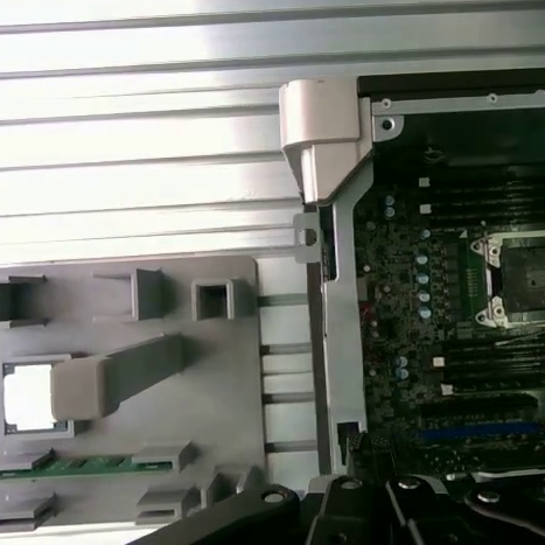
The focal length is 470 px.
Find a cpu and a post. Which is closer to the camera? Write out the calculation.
Cpu: at (29, 398), depth ~ 35.3 cm
Post: at (117, 376), depth ~ 24.9 cm
Depths: 24.9 < 35.3
Closer: post
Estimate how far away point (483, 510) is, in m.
0.10
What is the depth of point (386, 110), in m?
0.21
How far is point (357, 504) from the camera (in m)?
0.10
